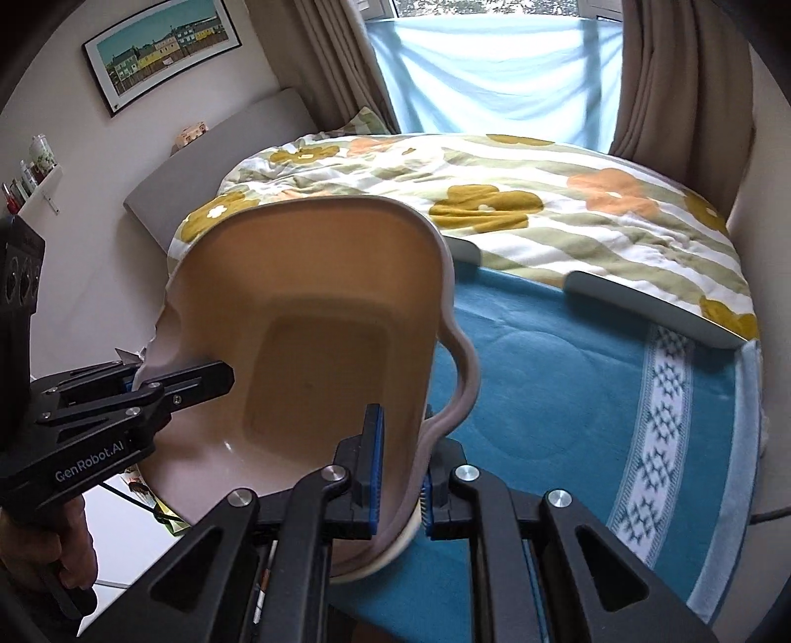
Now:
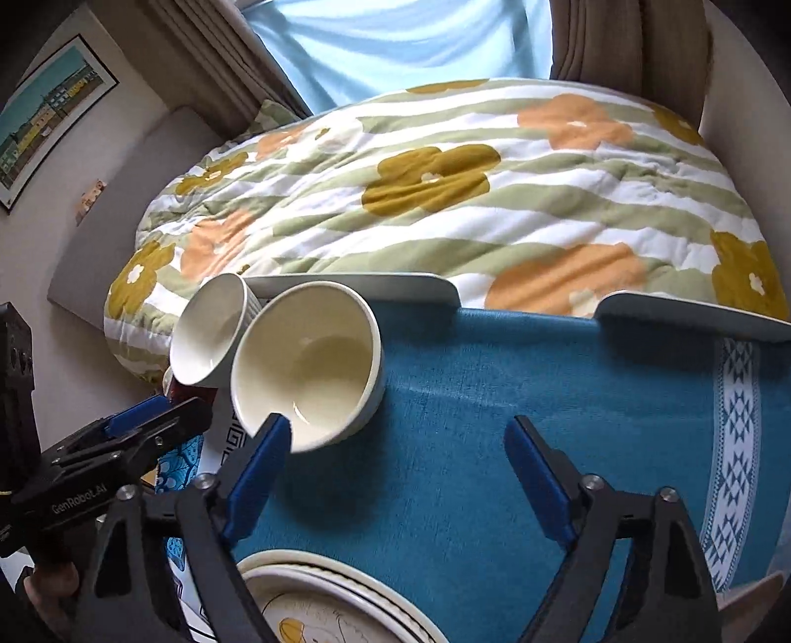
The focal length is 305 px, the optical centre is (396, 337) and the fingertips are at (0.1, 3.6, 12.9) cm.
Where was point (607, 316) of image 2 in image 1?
[574, 292]
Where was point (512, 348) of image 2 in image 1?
[507, 294]
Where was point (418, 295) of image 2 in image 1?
[456, 254]
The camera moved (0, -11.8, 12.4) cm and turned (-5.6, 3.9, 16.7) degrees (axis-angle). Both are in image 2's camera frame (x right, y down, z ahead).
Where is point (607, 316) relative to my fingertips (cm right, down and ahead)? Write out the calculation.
In image 1: (574, 292)
Lens distortion: too large to triangulate
Depth by eye ≈ 17.6 cm
Right of the camera ≈ 14.9 cm
Down from the camera ≈ -1.5 cm
Offset = (right, down, depth) - fingertips = (14.9, -1.5, 17.6) - (0.1, 3.6, 12.9) = (14.8, -5.1, 4.7) cm
Would closing now pinch that exact spot? no
